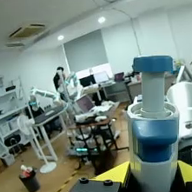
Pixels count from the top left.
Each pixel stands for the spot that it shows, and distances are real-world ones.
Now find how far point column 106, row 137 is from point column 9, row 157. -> Somewhere around 233 cm.
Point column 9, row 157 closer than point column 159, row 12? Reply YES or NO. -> YES.
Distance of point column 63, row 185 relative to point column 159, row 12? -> 475 cm or so.
